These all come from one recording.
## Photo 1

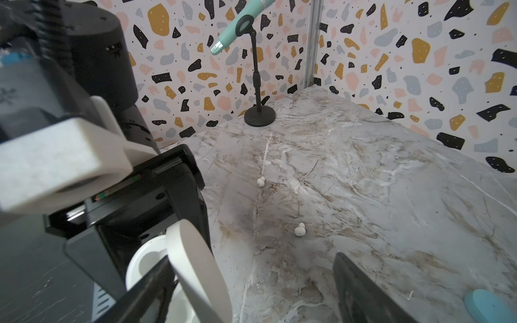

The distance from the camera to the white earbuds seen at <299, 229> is 356 mm.
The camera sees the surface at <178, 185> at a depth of 135 mm.
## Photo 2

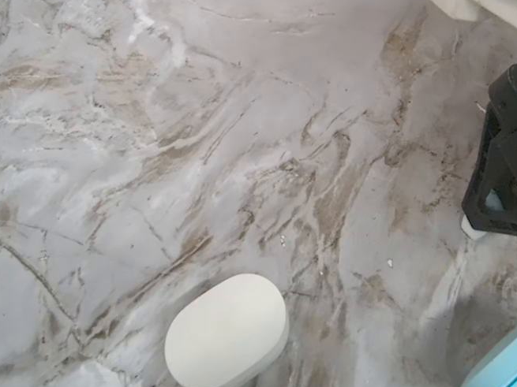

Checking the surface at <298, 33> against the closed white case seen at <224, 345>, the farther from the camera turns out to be the surface at <298, 33>.
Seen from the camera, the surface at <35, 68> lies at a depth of 387 mm.
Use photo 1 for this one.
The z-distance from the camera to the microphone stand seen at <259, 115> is 641 mm.
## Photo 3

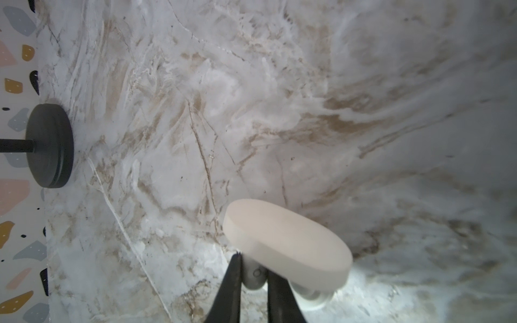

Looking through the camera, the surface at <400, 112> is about 90 mm away.
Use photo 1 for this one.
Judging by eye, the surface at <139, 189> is 129 mm from the camera.
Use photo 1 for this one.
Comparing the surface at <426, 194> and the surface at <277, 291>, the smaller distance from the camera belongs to the surface at <277, 291>.
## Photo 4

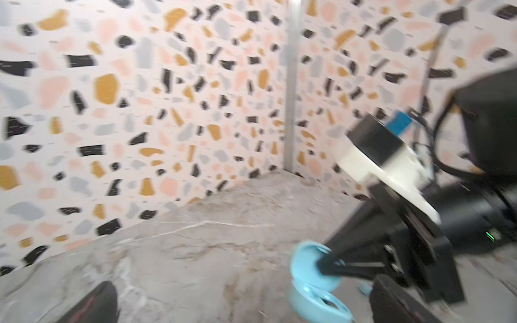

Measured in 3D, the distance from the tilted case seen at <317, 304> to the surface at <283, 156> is 819 mm.
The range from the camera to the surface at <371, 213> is 255 mm.
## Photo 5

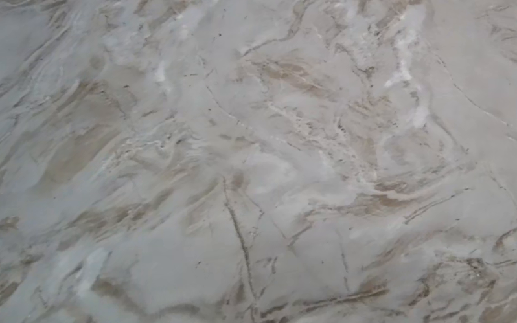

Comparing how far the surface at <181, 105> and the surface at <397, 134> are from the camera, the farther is the surface at <181, 105>.
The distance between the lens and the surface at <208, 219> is 313 mm.
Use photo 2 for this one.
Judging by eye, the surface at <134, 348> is 282 mm from the camera.
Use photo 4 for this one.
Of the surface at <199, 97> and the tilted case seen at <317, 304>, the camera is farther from the surface at <199, 97>.
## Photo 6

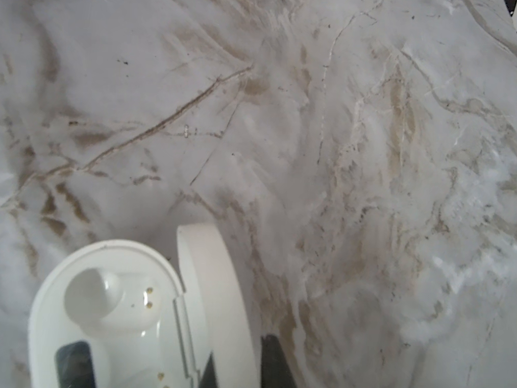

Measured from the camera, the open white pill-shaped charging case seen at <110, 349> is 93 mm away.
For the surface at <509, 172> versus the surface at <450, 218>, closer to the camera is the surface at <450, 218>.
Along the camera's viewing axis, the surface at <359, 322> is 172 mm out.
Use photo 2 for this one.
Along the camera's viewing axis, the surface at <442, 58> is 334 mm out.
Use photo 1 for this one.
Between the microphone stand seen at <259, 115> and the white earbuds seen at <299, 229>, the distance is 403 mm.
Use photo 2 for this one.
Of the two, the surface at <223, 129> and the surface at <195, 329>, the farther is the surface at <223, 129>.
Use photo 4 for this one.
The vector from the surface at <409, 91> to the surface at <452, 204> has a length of 554 mm.
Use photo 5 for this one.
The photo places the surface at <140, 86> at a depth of 398 mm.
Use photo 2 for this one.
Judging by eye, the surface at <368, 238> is 287 mm from the camera.
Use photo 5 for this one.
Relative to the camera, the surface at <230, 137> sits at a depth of 349 mm.
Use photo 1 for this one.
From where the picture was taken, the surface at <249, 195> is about 437 mm away.
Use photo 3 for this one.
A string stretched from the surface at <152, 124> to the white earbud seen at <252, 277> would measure 152 mm.
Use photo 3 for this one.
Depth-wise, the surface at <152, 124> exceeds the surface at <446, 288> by 84 mm.
